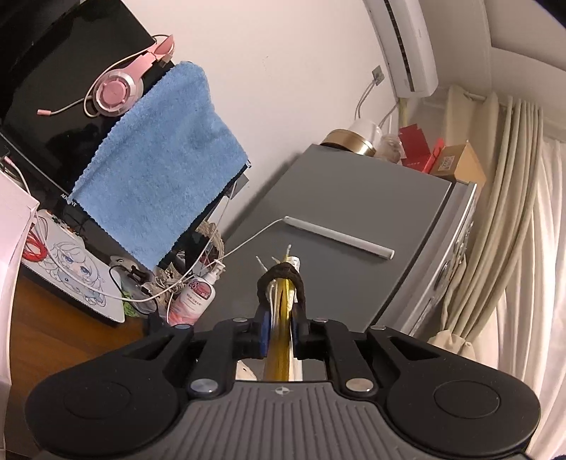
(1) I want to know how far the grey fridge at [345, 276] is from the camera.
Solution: 54.5 cm
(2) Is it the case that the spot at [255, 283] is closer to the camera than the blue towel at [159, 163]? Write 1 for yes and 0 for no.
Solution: 0
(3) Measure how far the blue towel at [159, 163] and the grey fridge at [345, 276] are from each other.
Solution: 46.0 cm
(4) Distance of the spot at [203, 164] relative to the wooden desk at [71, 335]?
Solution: 45.7 cm
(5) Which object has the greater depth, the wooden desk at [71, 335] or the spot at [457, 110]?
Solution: the spot at [457, 110]
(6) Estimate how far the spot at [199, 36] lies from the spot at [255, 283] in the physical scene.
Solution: 69.6 cm
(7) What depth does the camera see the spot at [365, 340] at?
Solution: 8.8 cm
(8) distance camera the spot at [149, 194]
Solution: 50.3 cm
